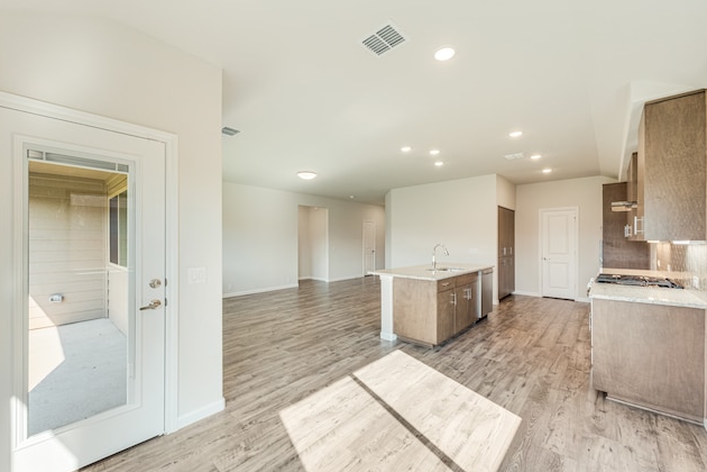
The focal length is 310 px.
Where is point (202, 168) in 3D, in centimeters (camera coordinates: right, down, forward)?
(-116, -52, 235)

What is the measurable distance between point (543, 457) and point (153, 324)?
269 cm

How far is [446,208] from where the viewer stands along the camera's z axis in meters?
7.14

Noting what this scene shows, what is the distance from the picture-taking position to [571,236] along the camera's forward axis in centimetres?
671

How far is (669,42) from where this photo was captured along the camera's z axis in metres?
2.05

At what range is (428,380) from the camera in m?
2.95

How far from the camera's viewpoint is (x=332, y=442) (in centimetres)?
205

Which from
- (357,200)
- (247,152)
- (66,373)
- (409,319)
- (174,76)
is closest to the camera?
(66,373)

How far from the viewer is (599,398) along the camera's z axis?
2624mm

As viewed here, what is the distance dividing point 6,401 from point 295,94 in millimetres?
2906

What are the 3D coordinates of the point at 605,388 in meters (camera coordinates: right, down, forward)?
(2.14, 1.29, 2.61)

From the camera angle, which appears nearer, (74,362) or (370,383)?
(74,362)

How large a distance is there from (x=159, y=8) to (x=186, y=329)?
6.89ft

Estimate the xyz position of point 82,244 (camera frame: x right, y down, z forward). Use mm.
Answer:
(-1692, 53, 1904)

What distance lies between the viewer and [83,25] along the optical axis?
1.84 meters

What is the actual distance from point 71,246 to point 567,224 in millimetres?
8108

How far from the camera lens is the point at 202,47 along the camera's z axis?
7.31ft

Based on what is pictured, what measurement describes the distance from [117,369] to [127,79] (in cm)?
190

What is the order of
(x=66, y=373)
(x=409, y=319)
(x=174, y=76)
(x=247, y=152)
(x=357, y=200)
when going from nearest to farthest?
(x=66, y=373), (x=174, y=76), (x=409, y=319), (x=247, y=152), (x=357, y=200)

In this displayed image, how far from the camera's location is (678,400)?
7.66 feet

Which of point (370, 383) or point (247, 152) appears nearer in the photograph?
point (370, 383)

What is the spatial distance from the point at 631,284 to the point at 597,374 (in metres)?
1.09
